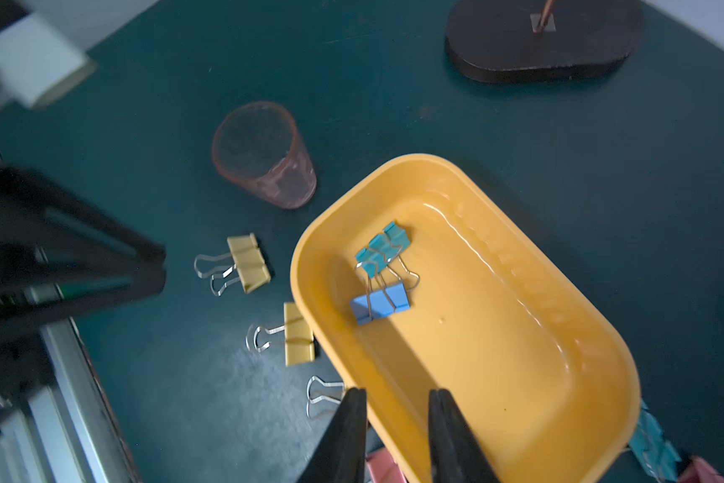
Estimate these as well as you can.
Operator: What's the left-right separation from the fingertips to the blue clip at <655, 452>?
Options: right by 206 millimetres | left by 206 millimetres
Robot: right by 206 millimetres
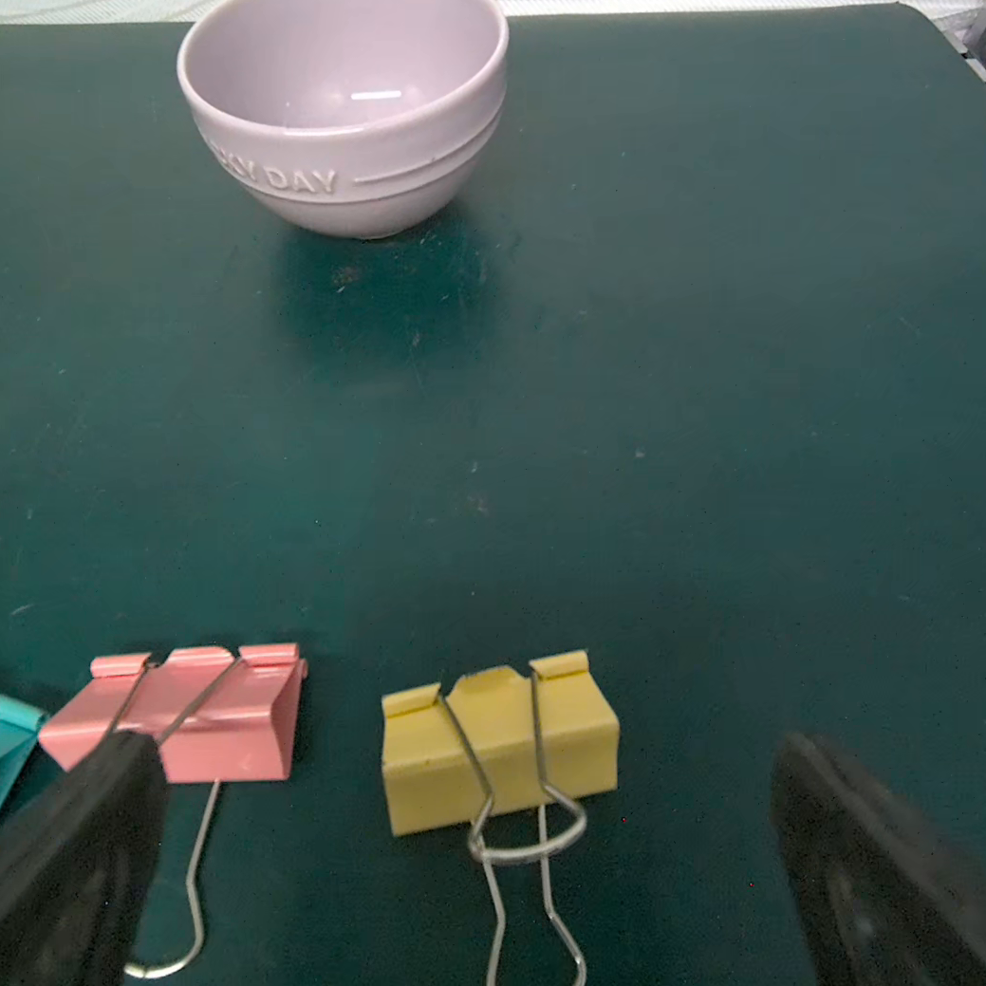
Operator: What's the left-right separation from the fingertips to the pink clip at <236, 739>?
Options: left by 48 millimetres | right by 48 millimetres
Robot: left by 48 millimetres
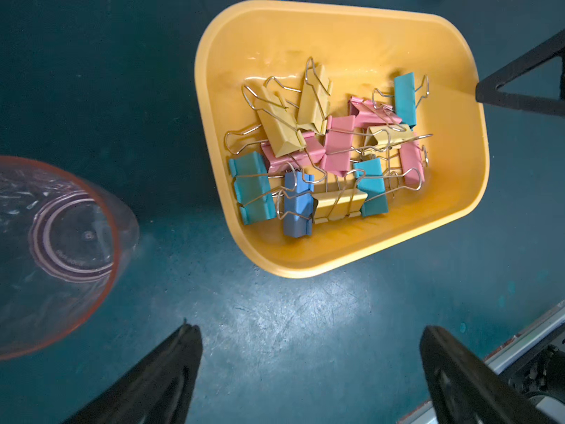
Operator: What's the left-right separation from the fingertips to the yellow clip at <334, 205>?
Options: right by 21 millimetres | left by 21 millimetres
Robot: right by 21 millimetres
